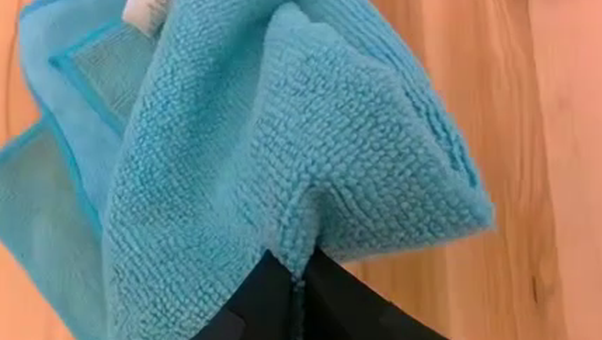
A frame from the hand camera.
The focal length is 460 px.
Prompt: The turquoise towel @ (289, 231) or pixel (400, 23): which one is nearer the camera?
Response: The turquoise towel @ (289, 231)

Prompt: what's the real distance the turquoise towel @ (289, 231) to pixel (23, 59)
Response: About 166 mm

Prompt: What distance is there between pixel (244, 17) and pixel (150, 263)?
Response: About 69 mm

Prompt: Distance of pixel (400, 23) relative to pixel (444, 270)?
Response: About 106 mm

Prompt: Find the distance between pixel (444, 270) and the camera.
Response: About 192 mm

Prompt: Check if pixel (564, 155) is closer to camera than pixel (421, 332).
Response: Nope

Prompt: Between pixel (564, 155) and pixel (421, 332), how far is it?
Response: About 161 mm

Prompt: Is pixel (244, 17) farther from the camera than pixel (23, 59)?
Response: Nope

